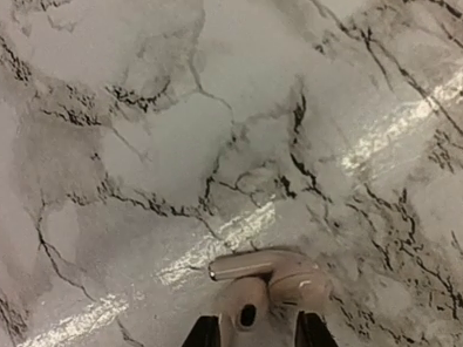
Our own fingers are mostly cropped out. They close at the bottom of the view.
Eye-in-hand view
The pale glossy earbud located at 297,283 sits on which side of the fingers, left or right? right
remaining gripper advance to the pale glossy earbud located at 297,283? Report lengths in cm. about 1.8 centimeters
